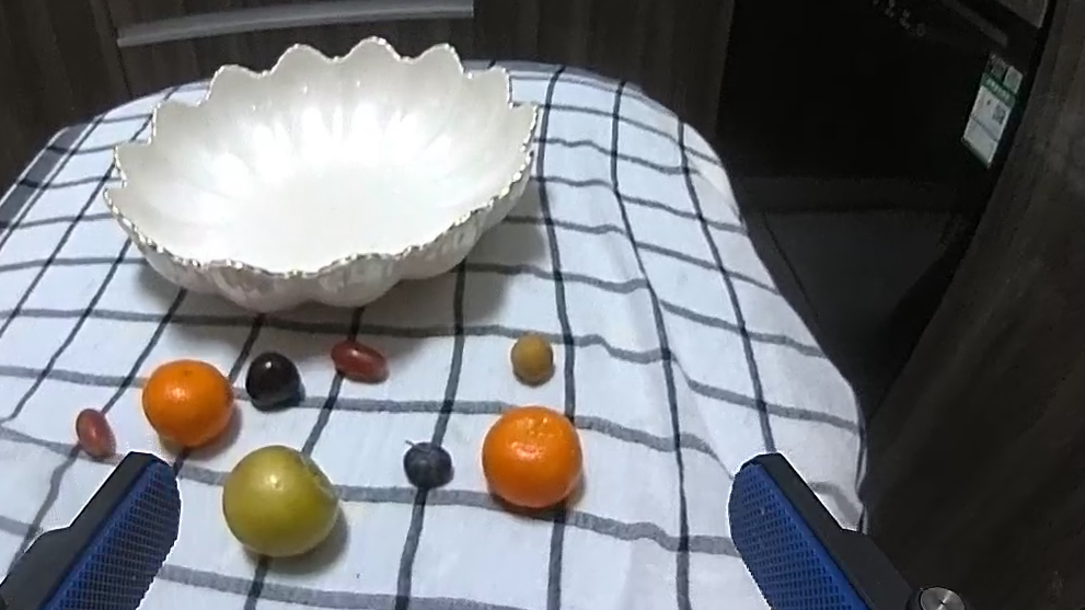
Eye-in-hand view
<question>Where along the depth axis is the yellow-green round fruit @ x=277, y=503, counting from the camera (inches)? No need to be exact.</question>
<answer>About 10 inches.</answer>
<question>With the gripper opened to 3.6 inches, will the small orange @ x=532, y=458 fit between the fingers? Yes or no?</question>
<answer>Yes.</answer>
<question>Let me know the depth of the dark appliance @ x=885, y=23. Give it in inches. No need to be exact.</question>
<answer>About 21 inches.</answer>
